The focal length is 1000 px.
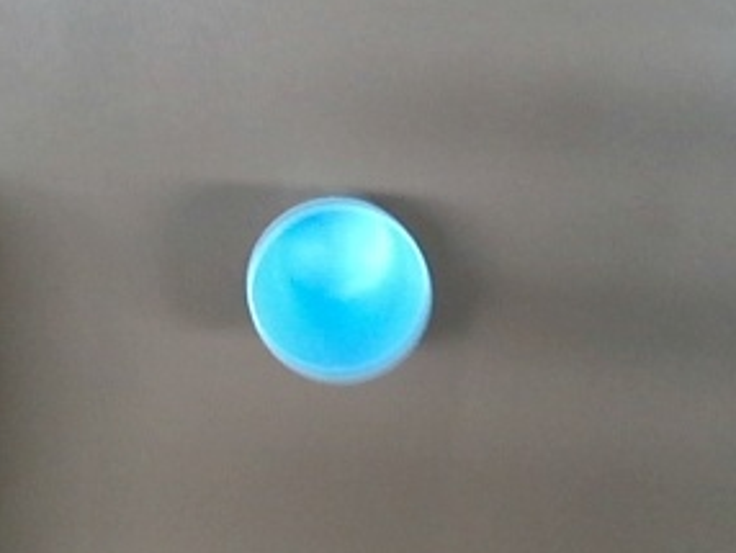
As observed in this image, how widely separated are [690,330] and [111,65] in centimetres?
31.7

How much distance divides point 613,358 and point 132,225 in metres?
0.253

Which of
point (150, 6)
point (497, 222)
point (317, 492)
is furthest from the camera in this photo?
point (317, 492)

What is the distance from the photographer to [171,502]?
53.4 centimetres

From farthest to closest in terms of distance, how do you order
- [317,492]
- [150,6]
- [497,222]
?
1. [317,492]
2. [497,222]
3. [150,6]

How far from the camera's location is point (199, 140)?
484 millimetres

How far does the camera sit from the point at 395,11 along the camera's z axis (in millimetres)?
471

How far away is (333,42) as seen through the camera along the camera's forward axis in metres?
0.474

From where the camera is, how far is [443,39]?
18.72 inches

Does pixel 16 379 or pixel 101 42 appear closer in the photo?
pixel 101 42

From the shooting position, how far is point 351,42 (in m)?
0.474

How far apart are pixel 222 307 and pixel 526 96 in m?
0.183

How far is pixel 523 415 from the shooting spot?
1.730ft

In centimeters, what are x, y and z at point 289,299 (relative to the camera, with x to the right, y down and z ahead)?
(-3.9, 1.1, 48.3)

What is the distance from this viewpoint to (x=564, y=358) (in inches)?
20.46

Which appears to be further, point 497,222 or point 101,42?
point 497,222

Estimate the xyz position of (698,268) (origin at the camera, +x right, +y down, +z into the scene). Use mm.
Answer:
(164, -4, 510)

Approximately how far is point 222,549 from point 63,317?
153mm

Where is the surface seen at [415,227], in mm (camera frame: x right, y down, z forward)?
(23, -25, 500)

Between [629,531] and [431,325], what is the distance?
158 mm

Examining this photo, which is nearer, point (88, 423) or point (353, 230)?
point (353, 230)

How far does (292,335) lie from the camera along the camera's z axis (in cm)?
46.6

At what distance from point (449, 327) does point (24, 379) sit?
223mm
